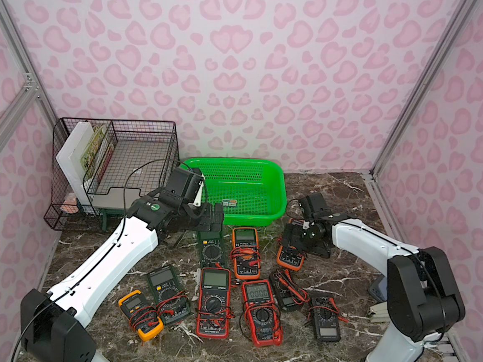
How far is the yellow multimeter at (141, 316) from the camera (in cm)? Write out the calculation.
Endpoints: (126, 295), (156, 336)
True size ≈ 14.6 cm
Apparent size = √((156 − 126)² + (336 − 295)²) = 51 px
Focal length ≈ 310 px
Distance = focal length × true size / apparent size = 310 × 14.6 / 51 = 88.7 cm
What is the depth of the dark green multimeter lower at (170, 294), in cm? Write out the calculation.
Endpoints: (154, 299), (186, 290)
True size ≈ 9.2 cm
Apparent size = √((186 − 154)² + (299 − 290)²) = 33 px
Distance = focal length × true size / apparent size = 310 × 9.2 / 33 = 86.4 cm
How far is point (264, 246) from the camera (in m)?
1.024
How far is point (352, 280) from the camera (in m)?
0.944
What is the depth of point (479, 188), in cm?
81.2
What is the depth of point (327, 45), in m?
0.902
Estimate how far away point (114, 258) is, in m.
0.485
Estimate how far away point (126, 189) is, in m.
0.913
